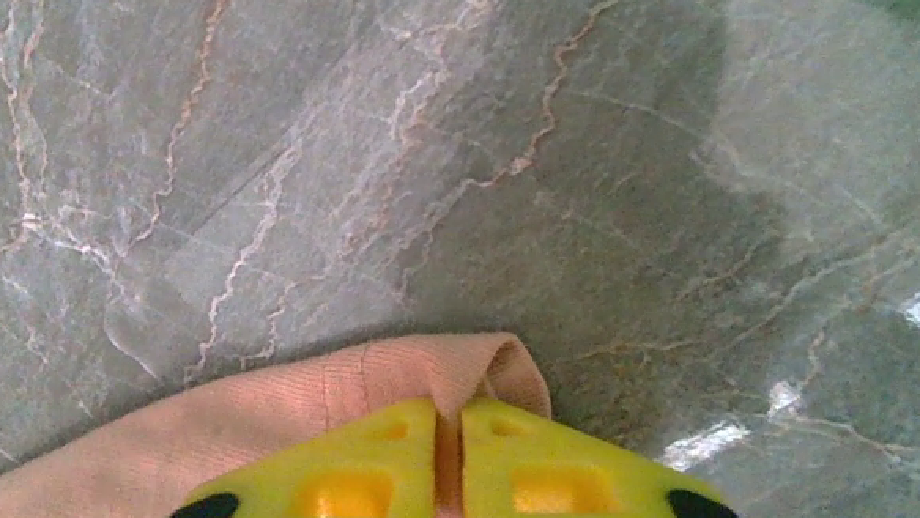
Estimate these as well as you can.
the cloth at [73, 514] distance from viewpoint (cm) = 12
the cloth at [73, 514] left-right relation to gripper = left
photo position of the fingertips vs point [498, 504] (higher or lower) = higher
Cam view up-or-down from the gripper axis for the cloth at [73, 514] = down
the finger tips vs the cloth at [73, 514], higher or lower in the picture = higher
